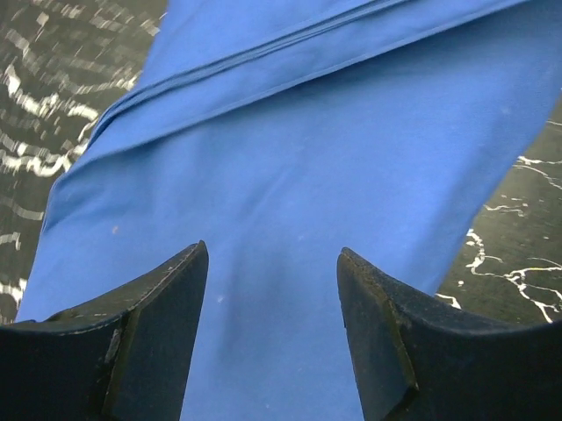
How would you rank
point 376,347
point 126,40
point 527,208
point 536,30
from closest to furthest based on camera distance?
1. point 376,347
2. point 536,30
3. point 527,208
4. point 126,40

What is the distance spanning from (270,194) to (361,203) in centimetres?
6.6

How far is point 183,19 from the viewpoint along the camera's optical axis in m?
0.266

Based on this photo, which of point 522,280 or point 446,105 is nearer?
point 446,105

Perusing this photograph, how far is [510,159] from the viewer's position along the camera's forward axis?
24.7 cm

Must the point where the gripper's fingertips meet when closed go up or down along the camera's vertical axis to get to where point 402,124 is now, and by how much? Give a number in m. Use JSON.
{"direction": "up", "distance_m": 0.080}

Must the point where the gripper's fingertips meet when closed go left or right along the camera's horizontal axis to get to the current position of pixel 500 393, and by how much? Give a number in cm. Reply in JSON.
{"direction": "right", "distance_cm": 3.3}

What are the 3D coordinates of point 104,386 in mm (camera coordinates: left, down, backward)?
(32, 33, -64)

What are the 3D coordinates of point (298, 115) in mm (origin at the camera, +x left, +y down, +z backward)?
(-17, -70, -246)

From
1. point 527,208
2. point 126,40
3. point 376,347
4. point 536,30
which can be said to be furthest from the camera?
point 126,40

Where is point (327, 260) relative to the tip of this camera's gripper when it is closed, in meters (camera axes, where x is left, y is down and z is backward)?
(-0.041, 0.015, -0.101)

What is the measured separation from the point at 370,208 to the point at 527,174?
0.121 m

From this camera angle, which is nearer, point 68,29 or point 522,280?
point 522,280

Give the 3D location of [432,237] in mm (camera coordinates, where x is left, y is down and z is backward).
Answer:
(-117, 18, -255)

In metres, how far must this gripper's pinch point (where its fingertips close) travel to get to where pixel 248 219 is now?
0.108

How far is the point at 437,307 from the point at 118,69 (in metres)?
0.303

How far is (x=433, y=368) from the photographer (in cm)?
5.9

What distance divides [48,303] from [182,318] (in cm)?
22.8

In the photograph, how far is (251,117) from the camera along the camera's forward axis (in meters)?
0.247

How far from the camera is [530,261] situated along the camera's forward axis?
10.07 inches

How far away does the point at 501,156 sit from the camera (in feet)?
0.802

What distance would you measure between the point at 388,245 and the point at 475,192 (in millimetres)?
77

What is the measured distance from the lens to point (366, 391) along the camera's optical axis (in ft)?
0.335

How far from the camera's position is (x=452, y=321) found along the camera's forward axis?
2.86 inches

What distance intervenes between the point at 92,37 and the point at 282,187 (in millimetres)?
210

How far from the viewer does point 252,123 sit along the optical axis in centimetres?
24.8

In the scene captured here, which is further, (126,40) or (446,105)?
(126,40)
